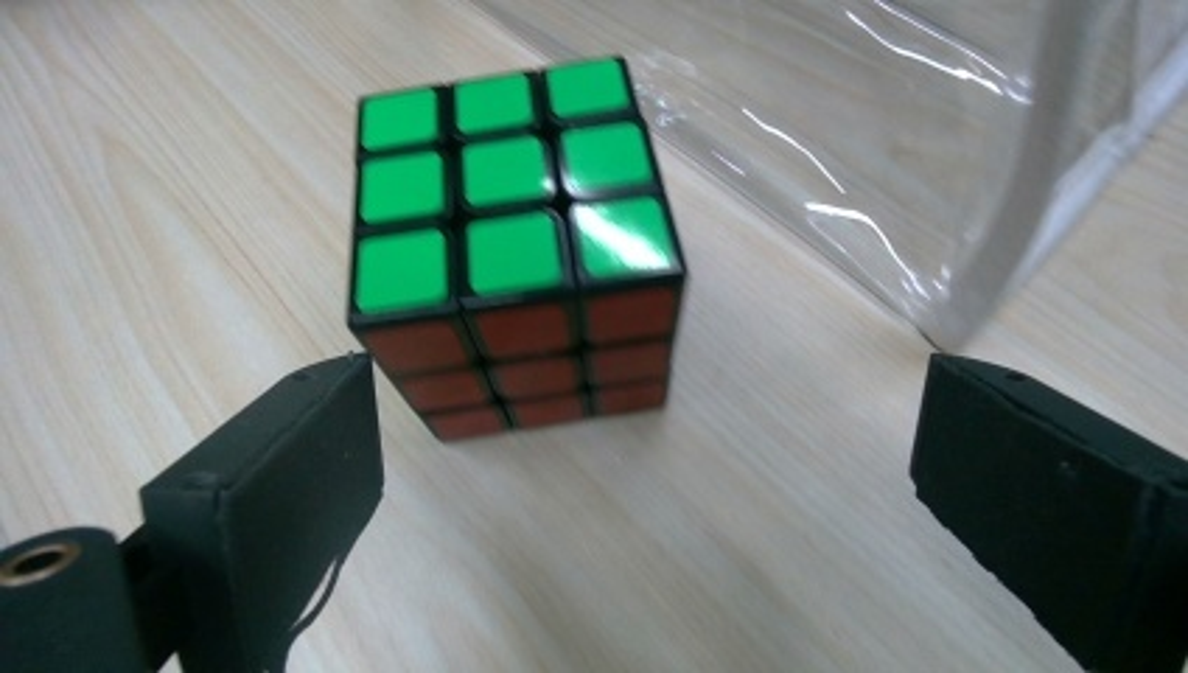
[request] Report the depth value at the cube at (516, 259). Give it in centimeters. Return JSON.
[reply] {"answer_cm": 10.1}
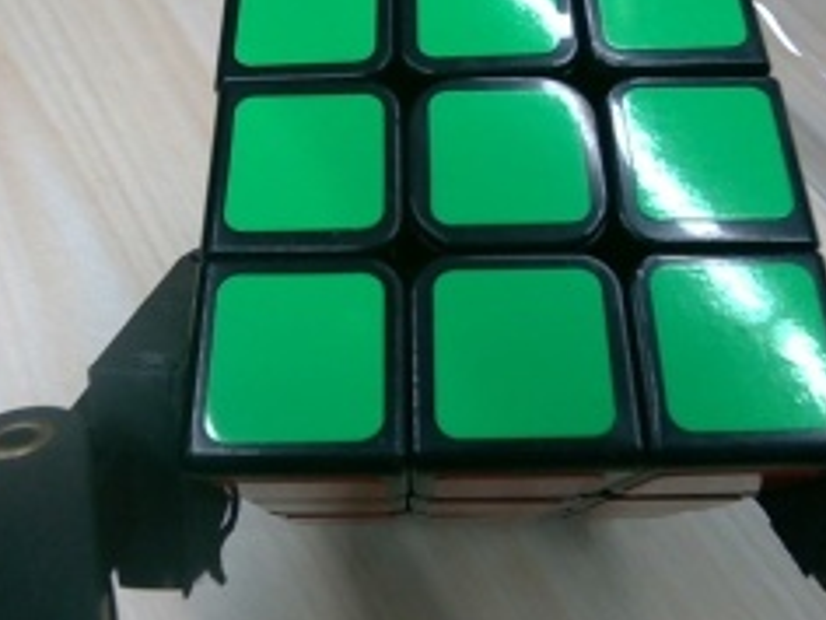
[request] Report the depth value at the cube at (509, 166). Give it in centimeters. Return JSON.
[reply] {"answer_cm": 6.3}
